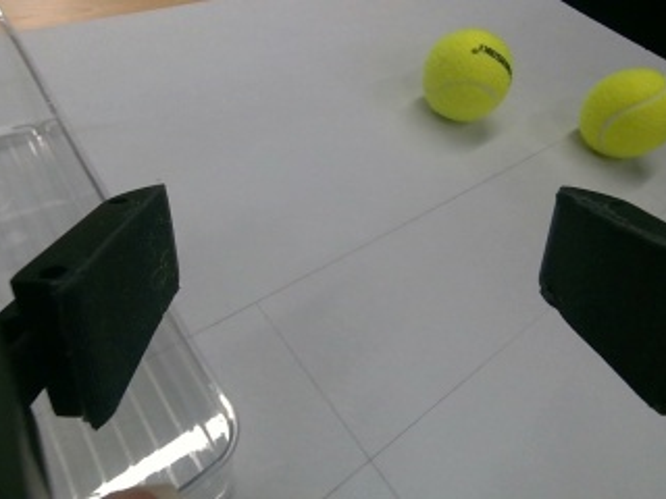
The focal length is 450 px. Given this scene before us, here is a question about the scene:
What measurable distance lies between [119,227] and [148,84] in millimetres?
290

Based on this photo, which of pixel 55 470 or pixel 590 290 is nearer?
pixel 590 290

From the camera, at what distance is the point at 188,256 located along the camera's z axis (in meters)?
0.23

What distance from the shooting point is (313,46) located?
397 millimetres

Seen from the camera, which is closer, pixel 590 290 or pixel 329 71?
pixel 590 290

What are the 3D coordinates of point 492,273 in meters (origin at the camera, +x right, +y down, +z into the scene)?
(0.094, 0.014, 0.268)

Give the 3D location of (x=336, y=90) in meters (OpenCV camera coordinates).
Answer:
(0.002, -0.127, 0.359)

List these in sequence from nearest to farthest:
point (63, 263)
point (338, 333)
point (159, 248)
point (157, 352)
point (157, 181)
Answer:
1. point (63, 263)
2. point (159, 248)
3. point (157, 352)
4. point (338, 333)
5. point (157, 181)

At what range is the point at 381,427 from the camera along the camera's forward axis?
0.655ft

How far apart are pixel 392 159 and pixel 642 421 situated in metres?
0.21

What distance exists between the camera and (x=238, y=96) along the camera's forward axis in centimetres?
33.2

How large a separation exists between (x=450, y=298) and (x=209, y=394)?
0.446 feet

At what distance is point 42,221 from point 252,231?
0.11 m

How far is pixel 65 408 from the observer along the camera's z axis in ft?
0.23

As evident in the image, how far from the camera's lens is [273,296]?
0.23m

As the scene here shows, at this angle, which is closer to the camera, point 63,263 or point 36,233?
point 63,263

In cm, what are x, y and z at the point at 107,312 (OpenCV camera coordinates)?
(-3.7, 1.0, 7.3)

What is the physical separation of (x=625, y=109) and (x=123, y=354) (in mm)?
371

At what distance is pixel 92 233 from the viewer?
0.08 meters

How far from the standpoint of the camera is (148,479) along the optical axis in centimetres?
17.1

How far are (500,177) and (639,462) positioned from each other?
19.2 cm

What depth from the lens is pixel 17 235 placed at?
229 mm

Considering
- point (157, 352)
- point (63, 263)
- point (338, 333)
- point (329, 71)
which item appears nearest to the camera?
point (63, 263)
